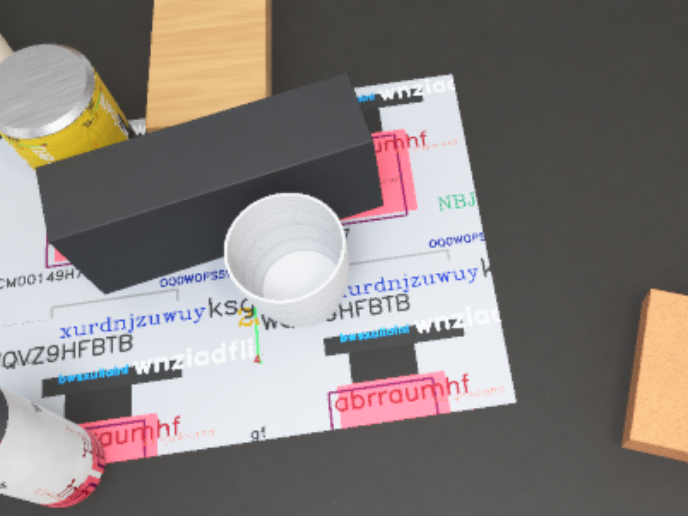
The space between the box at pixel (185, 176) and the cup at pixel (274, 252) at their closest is 0.7 centimeters.
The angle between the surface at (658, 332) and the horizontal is 0 degrees.
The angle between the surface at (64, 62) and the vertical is 90 degrees.
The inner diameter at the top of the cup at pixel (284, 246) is 7.3 centimeters.
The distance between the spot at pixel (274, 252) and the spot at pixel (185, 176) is 8.7 centimeters.
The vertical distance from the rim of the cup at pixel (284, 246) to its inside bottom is 6.7 centimeters.
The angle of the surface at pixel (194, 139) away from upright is 90 degrees.
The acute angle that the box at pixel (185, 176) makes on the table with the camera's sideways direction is 17 degrees.
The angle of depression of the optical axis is 64 degrees.
